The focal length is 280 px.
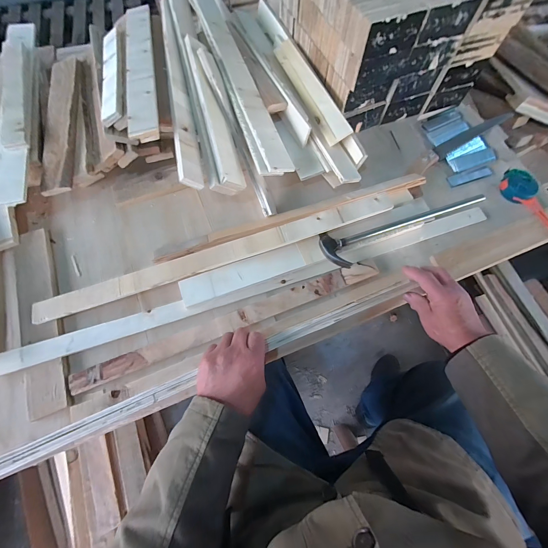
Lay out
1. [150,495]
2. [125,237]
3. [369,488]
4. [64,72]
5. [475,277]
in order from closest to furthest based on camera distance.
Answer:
[150,495] → [369,488] → [125,237] → [64,72] → [475,277]

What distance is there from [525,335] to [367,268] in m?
0.80

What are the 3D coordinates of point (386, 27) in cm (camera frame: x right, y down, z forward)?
(19.7, -43.0, 48.2)

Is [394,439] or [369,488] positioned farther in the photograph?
[394,439]

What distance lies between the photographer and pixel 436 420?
0.54 meters

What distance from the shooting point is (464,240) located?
1.847 ft

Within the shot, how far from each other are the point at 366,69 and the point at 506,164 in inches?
15.74

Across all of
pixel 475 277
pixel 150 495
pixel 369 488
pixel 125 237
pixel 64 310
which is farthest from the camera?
pixel 475 277

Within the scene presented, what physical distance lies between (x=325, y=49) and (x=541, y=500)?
0.82 m

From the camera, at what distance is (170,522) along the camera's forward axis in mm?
286

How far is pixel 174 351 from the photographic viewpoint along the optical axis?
474 millimetres

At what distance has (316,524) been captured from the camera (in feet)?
0.92

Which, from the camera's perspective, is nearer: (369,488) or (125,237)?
(369,488)

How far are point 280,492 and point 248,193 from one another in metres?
0.54

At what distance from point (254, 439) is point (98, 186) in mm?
601

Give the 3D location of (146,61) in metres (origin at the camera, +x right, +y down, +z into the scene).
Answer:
(-0.262, -0.436, 0.565)

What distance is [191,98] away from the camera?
1.863 feet

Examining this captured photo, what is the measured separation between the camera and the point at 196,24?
0.70m

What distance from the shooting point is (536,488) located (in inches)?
12.23

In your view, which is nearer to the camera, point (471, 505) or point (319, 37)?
point (471, 505)

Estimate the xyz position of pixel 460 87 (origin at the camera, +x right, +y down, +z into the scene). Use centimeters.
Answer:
(45.7, -45.9, 67.7)

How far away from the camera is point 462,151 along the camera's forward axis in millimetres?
642

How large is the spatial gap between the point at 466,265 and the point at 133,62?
0.79 meters
